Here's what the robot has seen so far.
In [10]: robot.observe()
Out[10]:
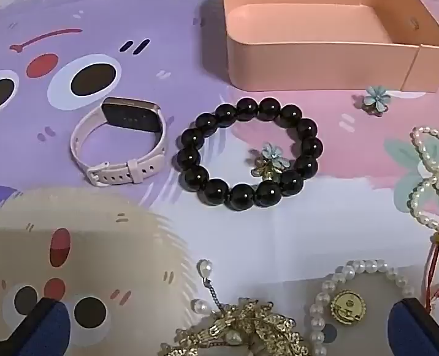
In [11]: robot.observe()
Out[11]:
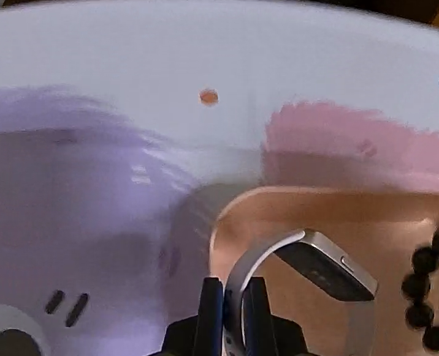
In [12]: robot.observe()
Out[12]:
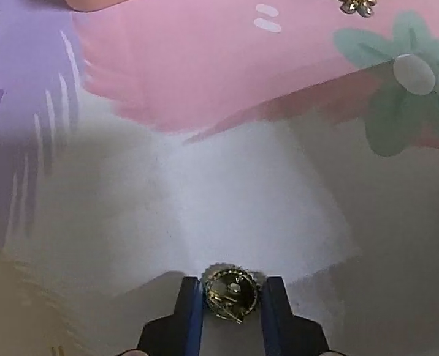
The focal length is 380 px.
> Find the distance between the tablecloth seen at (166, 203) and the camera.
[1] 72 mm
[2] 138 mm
2
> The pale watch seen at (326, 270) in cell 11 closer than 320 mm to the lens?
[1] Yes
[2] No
1
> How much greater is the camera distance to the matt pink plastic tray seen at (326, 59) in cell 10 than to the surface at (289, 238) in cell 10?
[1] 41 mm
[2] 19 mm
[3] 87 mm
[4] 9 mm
1
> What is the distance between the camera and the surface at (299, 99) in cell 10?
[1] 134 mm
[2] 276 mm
2
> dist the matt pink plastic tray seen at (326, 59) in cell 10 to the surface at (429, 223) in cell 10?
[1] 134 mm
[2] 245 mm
1
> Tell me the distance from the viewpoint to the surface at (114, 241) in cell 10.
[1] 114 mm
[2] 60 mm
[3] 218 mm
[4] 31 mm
3
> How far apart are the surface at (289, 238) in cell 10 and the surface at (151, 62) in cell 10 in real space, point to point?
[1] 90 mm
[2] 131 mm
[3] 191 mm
3
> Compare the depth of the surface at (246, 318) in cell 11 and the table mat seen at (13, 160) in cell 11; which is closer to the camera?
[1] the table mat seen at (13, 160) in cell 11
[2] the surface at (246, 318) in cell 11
2
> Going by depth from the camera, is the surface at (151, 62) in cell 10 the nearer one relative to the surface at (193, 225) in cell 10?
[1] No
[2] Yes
1
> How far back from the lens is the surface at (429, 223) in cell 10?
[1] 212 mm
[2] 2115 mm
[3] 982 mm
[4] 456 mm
1
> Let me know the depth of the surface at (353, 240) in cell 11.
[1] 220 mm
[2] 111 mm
1
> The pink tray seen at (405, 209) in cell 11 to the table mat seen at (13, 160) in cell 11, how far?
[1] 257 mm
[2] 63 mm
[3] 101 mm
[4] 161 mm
1
